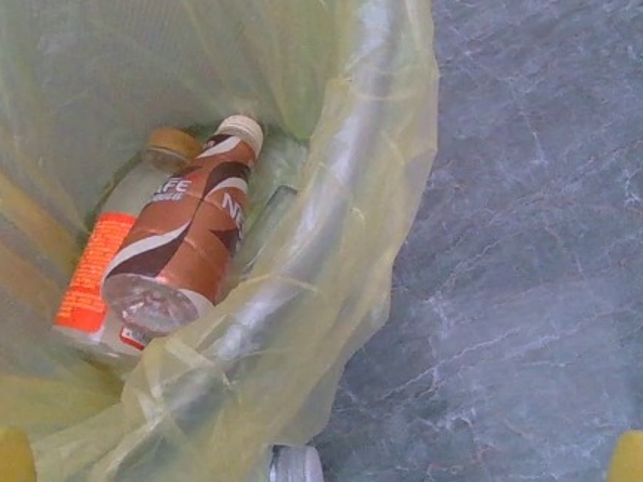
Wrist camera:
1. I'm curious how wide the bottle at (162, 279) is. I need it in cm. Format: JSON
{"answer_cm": 5.3}
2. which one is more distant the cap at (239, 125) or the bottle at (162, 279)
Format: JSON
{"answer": "cap"}
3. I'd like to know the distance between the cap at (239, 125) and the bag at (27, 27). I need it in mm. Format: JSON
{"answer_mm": 143}
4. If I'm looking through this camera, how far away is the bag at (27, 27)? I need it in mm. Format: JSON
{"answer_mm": 290}
